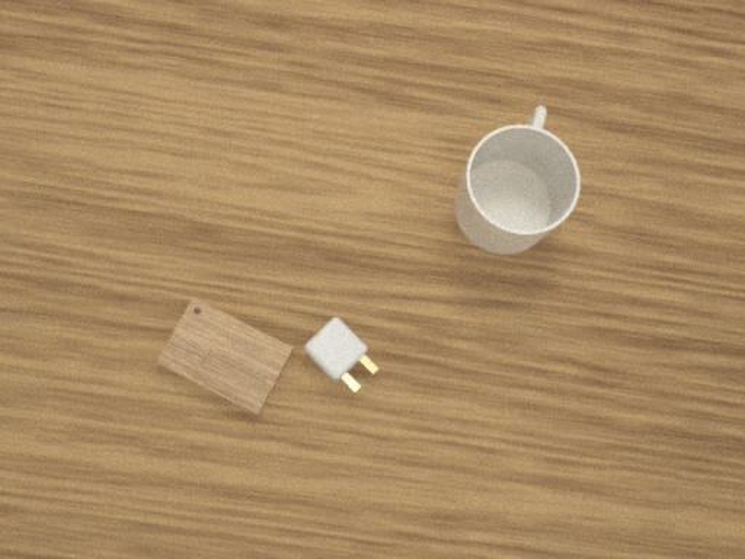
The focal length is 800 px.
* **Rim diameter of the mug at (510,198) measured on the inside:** 0.091 m
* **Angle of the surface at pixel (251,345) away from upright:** 90 degrees
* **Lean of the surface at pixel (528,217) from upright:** 90 degrees
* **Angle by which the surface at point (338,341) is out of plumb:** 90 degrees
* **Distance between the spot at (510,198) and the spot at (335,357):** 0.220 m
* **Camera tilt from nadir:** 12 degrees
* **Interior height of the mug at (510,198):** 0.072 m
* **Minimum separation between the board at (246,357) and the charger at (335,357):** 0.010 m
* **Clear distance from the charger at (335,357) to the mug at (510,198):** 0.139 m
